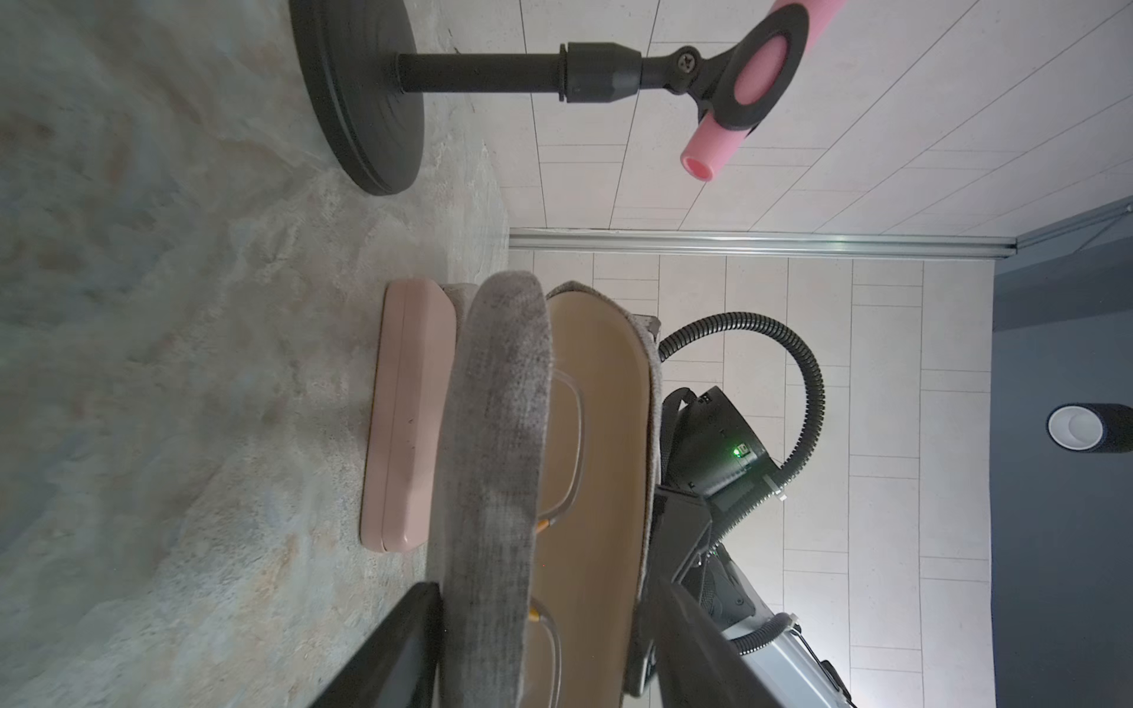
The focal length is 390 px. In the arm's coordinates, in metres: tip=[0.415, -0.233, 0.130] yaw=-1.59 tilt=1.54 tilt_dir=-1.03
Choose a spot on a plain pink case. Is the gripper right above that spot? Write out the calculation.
Plain pink case: at (419, 315)
Spot straight below the gripper: (99, 588)
Error right in the image ≈ 0.134 m
Error up in the image ≈ 0.096 m
Image right, in the arm's axes = (cos(yaw), sin(yaw)) = (cos(-1.59), sin(-1.59)) = (-0.019, -1.000)
Image up, in the arm's axes = (-sin(yaw), cos(yaw)) = (1.000, -0.019)
Move = error right × image right + error up × image up = 0.134 × (-0.019, -1.000) + 0.096 × (1.000, -0.019) = (0.093, -0.136) m
Target = tip + move = (0.415, -0.233) + (0.093, -0.136) = (0.508, -0.369) m
Length of the move = √(0.093² + (-0.136)²) = 0.165 m
Lined up (within 0.02 m)? 0.165 ≥ 0.02, so no
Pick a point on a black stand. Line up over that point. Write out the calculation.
Black stand: at (367, 75)
Spot straight below the gripper: (99, 588)
Error right in the image ≈ 0.074 m
Error up in the image ≈ 0.193 m
Image right, in the arm's axes = (cos(yaw), sin(yaw)) = (cos(-1.59), sin(-1.59)) = (-0.019, -1.000)
Image up, in the arm's axes = (-sin(yaw), cos(yaw)) = (1.000, -0.019)
Move = error right × image right + error up × image up = 0.074 × (-0.019, -1.000) + 0.193 × (1.000, -0.019) = (0.192, -0.078) m
Target = tip + move = (0.415, -0.233) + (0.192, -0.078) = (0.607, -0.311) m
Length of the move = √(0.192² + (-0.078)²) = 0.207 m
Lined up already (within 0.02 m)? 0.207 ≥ 0.02, so no
